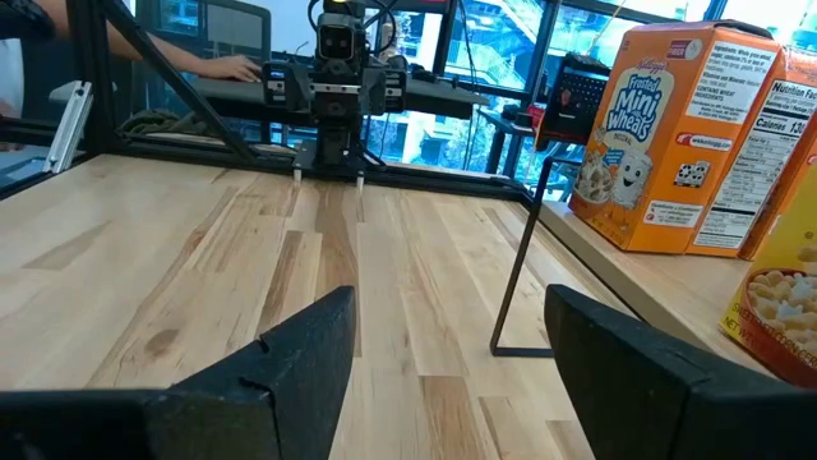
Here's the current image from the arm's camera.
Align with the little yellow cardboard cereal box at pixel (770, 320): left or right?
Right
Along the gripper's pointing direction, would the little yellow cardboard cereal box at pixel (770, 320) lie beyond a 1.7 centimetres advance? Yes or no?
Yes
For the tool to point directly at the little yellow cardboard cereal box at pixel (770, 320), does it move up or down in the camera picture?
Down
